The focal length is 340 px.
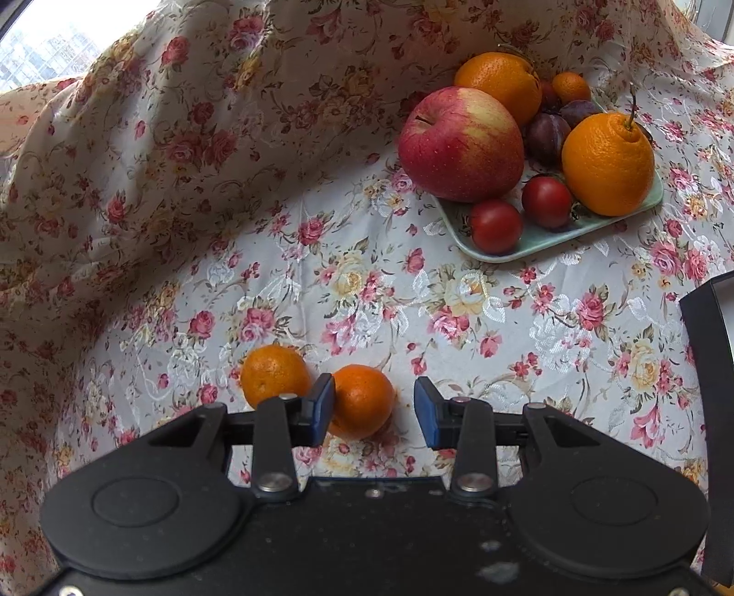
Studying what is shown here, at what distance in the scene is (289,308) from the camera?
23.0 centimetres

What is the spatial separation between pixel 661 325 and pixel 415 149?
0.195 metres

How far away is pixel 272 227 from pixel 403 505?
0.243 metres

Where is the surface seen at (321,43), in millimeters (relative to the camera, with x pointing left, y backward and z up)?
(38, -182, 175)

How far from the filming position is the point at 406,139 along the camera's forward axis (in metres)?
0.193

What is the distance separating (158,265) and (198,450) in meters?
0.287

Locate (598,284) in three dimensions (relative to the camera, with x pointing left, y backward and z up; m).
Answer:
(-0.143, -0.187, 0.011)

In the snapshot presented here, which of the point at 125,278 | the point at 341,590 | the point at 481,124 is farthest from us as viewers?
the point at 125,278

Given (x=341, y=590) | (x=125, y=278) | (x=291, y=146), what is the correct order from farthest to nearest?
(x=125, y=278) → (x=291, y=146) → (x=341, y=590)

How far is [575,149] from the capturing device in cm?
17.5

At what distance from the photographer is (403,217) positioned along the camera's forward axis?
0.771 ft

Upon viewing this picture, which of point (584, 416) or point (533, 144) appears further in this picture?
point (533, 144)

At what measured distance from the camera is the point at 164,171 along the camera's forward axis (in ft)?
0.686

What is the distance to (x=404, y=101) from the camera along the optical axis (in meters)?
0.244

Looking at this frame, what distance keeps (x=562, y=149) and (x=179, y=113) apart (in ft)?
0.874

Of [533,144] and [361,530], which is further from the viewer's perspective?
[533,144]

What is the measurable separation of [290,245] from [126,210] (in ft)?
0.468

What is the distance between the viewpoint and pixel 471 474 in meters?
0.058

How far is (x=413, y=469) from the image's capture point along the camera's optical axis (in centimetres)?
17.7

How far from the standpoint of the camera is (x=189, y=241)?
0.930 feet

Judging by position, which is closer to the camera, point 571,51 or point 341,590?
point 341,590

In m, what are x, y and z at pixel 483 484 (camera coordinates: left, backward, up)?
(-0.020, -0.055, -0.034)

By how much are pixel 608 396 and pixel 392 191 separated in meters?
0.204
